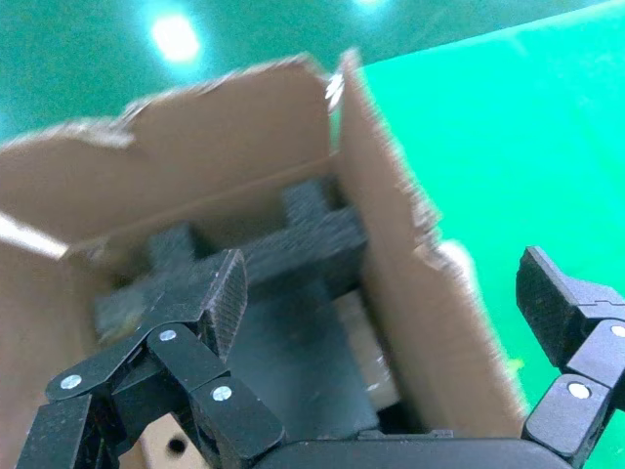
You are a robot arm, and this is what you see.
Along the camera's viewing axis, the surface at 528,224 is 45.2 cm out.
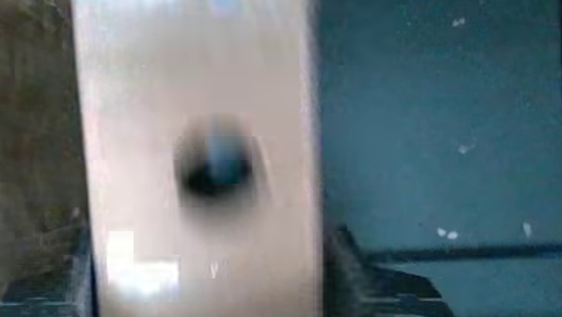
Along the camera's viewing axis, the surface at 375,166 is 38.5 cm out.
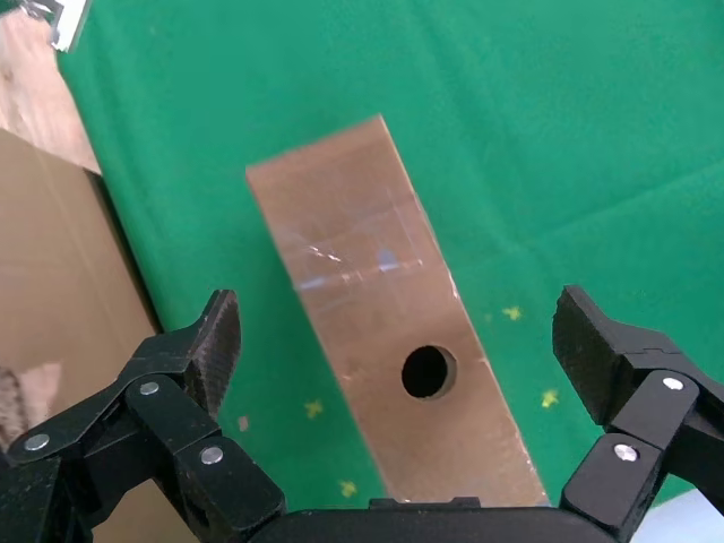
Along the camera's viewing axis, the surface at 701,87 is 41.6 cm out.
